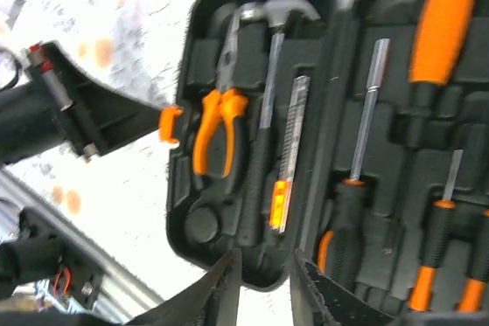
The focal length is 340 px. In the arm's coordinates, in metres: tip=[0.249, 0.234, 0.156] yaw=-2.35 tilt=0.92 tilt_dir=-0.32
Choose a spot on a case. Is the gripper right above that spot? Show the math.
Case: pixel (487, 111)
Where the gripper would land: (349, 227)
Gap right in the picture ≈ 0.085 m
Gap up in the picture ≈ 0.079 m
Picture right, in the arm's axes = (cos(yaw), sin(yaw)) = (cos(-2.35), sin(-2.35)) = (-0.703, -0.711)
Picture up, in the arm's axes = (-sin(yaw), cos(yaw)) = (0.711, -0.703)
Move = gap right × picture right + gap up × picture up = 0.085 × (-0.703, -0.711) + 0.079 × (0.711, -0.703) = (-0.004, -0.116) m
New position = tip + move = (0.249, 0.234) + (-0.004, -0.116) = (0.245, 0.118) m
Distance to move = √((-0.004)² + (-0.116)²) = 0.116 m
Lined up (within 0.02 m)? 0.116 ≥ 0.02, so no
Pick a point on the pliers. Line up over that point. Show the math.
Pliers: pixel (225, 104)
Where the gripper would land: (349, 227)
Gap right in the picture ≈ -0.113 m
Gap up in the picture ≈ 0.103 m
Picture right, in the arm's axes = (cos(yaw), sin(yaw)) = (cos(-2.35), sin(-2.35)) = (-0.703, -0.711)
Picture up, in the arm's axes = (-sin(yaw), cos(yaw)) = (0.711, -0.703)
Move = gap right × picture right + gap up × picture up = -0.113 × (-0.703, -0.711) + 0.103 × (0.711, -0.703) = (0.153, 0.008) m
New position = tip + move = (0.249, 0.234) + (0.153, 0.008) = (0.402, 0.242) m
Distance to move = √(0.153² + 0.008²) = 0.153 m
Lined up before moving (within 0.02 m)? 0.153 ≥ 0.02, so no
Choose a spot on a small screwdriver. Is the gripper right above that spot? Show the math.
Small screwdriver: pixel (487, 246)
Where the gripper would land: (349, 227)
Gap right in the picture ≈ 0.089 m
Gap up in the picture ≈ -0.008 m
Picture right, in the arm's axes = (cos(yaw), sin(yaw)) = (cos(-2.35), sin(-2.35)) = (-0.703, -0.711)
Picture up, in the arm's axes = (-sin(yaw), cos(yaw)) = (0.711, -0.703)
Move = gap right × picture right + gap up × picture up = 0.089 × (-0.703, -0.711) + (-0.008) × (0.711, -0.703) = (-0.068, -0.058) m
New position = tip + move = (0.249, 0.234) + (-0.068, -0.058) = (0.181, 0.176) m
Distance to move = √((-0.068)² + (-0.058)²) = 0.089 m
Lined up (within 0.02 m)? 0.089 ≥ 0.02, so no
